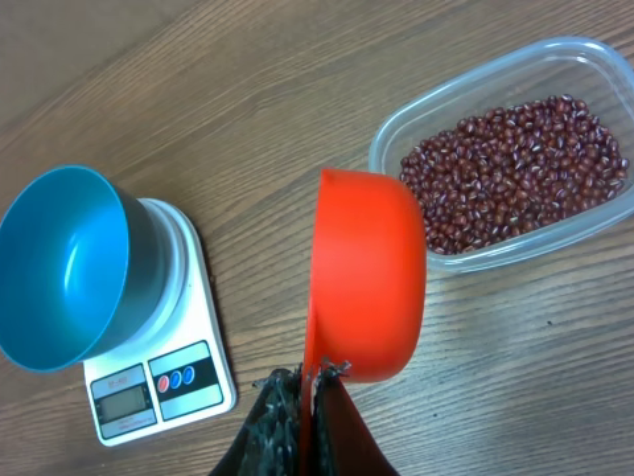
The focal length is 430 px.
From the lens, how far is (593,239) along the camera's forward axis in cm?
29.1

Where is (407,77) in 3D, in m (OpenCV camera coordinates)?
(0.078, -0.138, 0.367)

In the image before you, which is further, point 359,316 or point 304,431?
point 359,316

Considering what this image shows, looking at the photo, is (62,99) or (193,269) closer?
(193,269)

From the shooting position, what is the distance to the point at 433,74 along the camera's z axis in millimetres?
359

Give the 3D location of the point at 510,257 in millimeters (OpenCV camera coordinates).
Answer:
(112, 11, 247)

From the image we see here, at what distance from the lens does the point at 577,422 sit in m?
0.28

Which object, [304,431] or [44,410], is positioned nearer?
[304,431]

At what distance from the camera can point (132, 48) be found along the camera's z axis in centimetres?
51.0

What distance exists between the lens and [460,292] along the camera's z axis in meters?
0.32

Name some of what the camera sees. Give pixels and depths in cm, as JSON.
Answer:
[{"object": "orange scoop", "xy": [366, 270], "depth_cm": 9.7}, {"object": "white scale", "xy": [153, 370], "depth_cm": 38.3}, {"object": "blue bowl", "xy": [58, 270], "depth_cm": 41.0}]

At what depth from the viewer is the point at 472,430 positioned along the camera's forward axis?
29.7 centimetres

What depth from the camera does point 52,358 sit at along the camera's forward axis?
0.35m

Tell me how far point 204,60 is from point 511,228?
36.5 centimetres

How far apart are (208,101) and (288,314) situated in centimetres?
24.2

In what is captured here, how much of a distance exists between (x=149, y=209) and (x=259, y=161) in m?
0.11

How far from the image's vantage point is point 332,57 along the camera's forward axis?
40.0cm

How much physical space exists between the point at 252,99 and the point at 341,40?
0.336 feet
